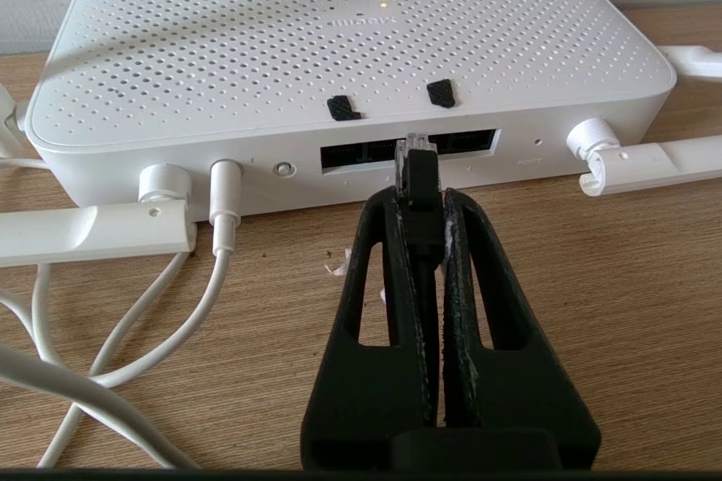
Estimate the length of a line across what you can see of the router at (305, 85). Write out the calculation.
Physical size ≈ 19.6 cm
Edge pixels: (37, 85), (674, 85)
Size in pixels = 674 - 37 = 637 px
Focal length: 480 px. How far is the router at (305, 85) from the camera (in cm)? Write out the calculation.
Depth = focal length × physical size / size in pixels = 480 × 19.6 / 637 = 14.8 cm
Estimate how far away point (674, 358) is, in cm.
12.5
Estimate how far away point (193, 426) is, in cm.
11.3
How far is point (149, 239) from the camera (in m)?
0.118
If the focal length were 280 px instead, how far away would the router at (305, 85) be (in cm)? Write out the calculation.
Depth = focal length × physical size / size in pixels = 280 × 19.6 / 637 = 8.6 cm
